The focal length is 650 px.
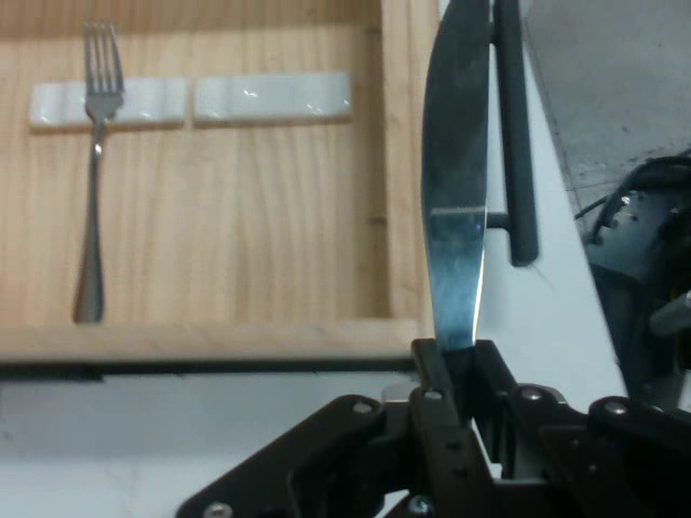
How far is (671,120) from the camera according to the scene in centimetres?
109.6

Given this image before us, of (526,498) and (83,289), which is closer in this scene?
(526,498)

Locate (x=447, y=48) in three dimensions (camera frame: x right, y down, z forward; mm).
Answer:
(26, -54, 169)

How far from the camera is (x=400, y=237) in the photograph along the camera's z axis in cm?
33.6

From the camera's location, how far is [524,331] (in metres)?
0.415

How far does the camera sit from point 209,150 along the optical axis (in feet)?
1.520

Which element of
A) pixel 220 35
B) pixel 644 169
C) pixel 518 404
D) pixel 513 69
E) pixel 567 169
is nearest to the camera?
pixel 518 404

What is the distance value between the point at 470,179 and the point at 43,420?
36.4cm

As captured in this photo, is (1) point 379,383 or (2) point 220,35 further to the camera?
(2) point 220,35

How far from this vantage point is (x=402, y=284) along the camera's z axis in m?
0.329

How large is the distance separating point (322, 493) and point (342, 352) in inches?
8.31

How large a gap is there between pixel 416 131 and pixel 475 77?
0.608 feet

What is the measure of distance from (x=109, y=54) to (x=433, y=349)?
41.0cm

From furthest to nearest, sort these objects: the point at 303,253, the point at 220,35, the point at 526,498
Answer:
1. the point at 220,35
2. the point at 303,253
3. the point at 526,498

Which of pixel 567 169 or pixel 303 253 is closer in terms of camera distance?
pixel 303 253

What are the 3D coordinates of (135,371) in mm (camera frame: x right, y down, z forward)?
(-125, 67, 389)

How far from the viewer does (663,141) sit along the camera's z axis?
108.5 cm

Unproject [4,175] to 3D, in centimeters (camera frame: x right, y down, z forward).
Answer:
(-24.3, -5.9, 47.1)

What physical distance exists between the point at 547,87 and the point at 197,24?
800 millimetres

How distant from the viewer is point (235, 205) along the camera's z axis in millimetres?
451

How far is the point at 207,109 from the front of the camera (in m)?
0.461

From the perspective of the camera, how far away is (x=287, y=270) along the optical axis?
43.6 cm

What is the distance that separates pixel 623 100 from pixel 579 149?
118 millimetres
